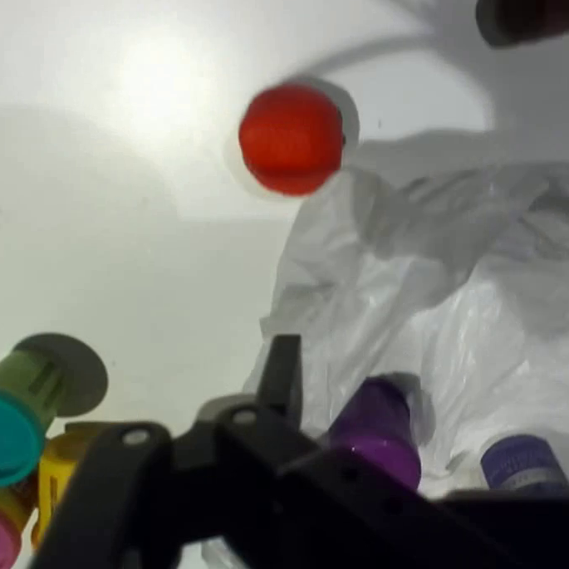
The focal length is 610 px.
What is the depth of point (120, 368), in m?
0.331
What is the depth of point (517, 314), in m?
0.320
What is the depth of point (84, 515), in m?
0.089
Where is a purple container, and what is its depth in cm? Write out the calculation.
Position in the image: (521, 468)
Edges: (481, 464), (558, 464)
Size in the image = 558 - 481 = 77 px
Real size: about 4.2 cm
Distance = focal length * real size / size in the image = 610 * 4.2 / 77 = 33.3 cm
